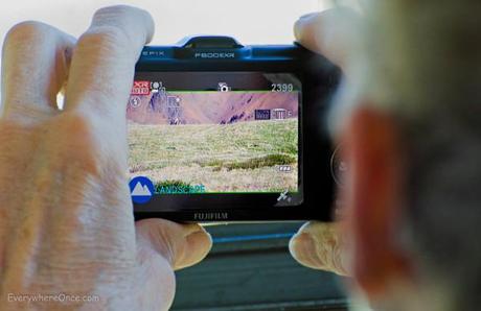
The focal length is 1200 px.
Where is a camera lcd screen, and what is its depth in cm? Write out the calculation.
Pixel: (216, 133)
Opposite edges: (129, 124), (298, 141)
Apparent size = √((298 - 129)² + (141 - 124)²) = 170 px
Physical size ≈ 5.9 cm
Depth = focal length × physical size / apparent size = 1200 × 5.9 / 170 = 41.6 cm
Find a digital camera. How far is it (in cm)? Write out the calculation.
Pixel: (231, 133)
Opposite edges: (129, 126), (327, 137)
Apparent size = √((327 - 129)² + (137 - 126)²) = 198 px
Physical size ≈ 6.9 cm
Depth = focal length × physical size / apparent size = 1200 × 6.9 / 198 = 41.8 cm
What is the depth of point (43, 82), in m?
0.38
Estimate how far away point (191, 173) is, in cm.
41.9
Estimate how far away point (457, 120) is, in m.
0.26
